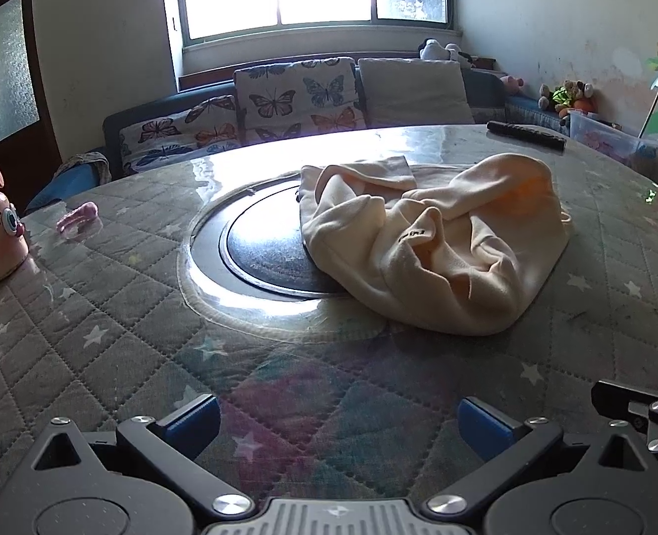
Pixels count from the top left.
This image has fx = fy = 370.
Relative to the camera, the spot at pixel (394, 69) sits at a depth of 176 centimetres.
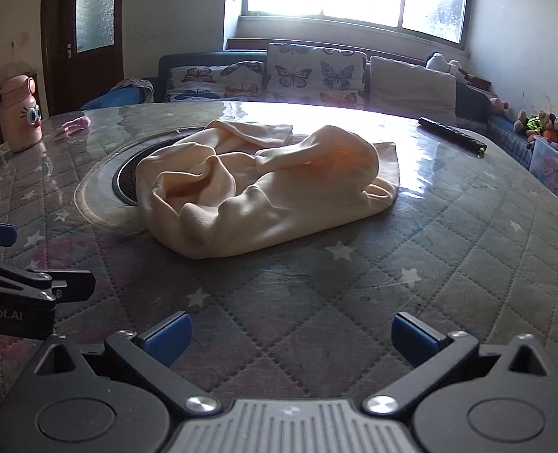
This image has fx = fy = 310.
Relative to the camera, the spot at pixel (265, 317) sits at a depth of 19 centimetres.
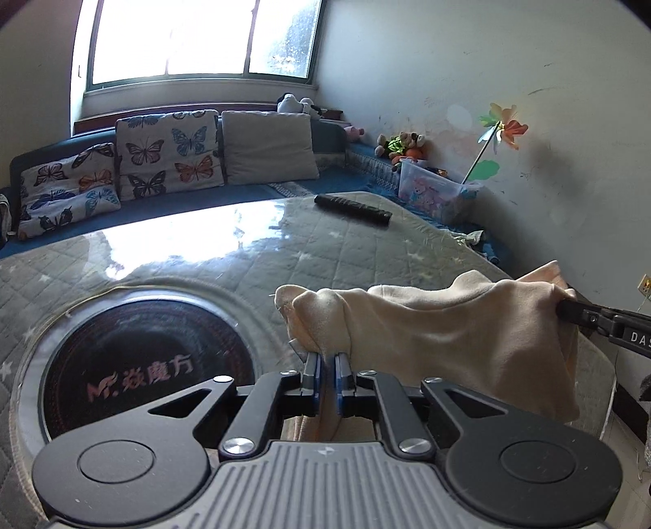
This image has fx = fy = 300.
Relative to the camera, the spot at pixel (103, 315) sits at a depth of 28 centimetres.
